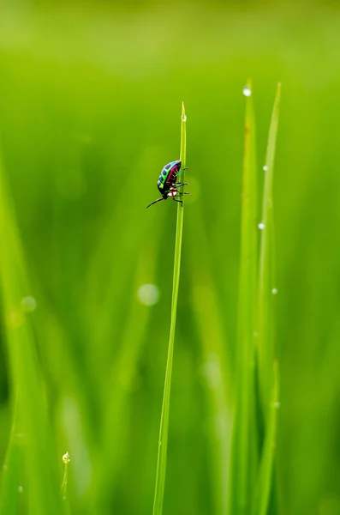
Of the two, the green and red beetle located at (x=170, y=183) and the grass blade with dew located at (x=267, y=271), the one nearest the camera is the grass blade with dew.
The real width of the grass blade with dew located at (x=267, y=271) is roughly 0.3cm.
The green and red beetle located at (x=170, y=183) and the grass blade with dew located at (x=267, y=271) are 5.9cm apart.
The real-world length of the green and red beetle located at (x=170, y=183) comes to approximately 1.3cm.
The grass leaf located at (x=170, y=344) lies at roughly 21.6cm from the camera.
